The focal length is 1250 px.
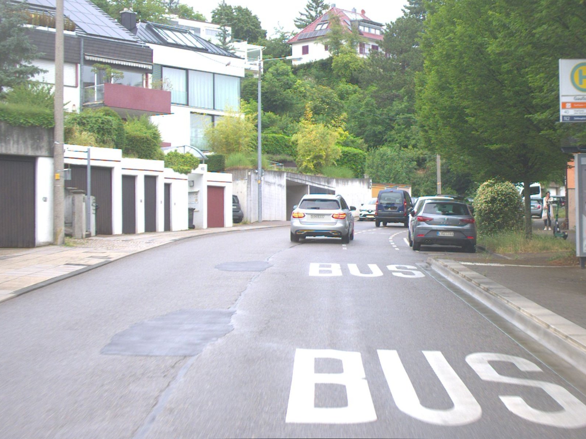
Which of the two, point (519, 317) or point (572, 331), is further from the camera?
point (519, 317)

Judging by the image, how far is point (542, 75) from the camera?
2193 cm

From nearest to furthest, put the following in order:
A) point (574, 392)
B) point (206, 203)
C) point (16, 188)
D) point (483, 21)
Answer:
point (574, 392) < point (483, 21) < point (16, 188) < point (206, 203)

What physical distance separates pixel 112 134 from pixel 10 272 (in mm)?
25559

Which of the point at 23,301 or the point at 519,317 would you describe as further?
the point at 23,301

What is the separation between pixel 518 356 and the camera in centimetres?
1207

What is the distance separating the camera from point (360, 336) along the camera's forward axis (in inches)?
535

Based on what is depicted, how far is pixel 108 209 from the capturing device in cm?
3849

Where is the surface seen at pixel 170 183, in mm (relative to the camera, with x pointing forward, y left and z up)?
(49640, 4843, 1403)

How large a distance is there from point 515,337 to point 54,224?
2047 centimetres

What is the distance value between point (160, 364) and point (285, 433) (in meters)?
3.27

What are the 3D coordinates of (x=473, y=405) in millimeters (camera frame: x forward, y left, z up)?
(9393, -1351, -1390)

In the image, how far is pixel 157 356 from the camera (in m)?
11.8

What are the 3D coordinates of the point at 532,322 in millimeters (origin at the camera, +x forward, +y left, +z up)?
(14724, -2820, -1201)

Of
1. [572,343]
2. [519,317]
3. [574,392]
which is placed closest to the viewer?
[574,392]

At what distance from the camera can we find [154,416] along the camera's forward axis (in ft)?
28.3

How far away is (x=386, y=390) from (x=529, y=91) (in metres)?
16.8

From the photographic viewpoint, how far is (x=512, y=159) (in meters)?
34.6

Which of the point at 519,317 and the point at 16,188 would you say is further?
the point at 16,188

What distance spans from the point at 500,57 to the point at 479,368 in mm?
14712

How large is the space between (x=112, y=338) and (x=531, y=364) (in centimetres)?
438

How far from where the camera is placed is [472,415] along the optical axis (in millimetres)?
8906

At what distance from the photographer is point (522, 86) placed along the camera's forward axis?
986 inches
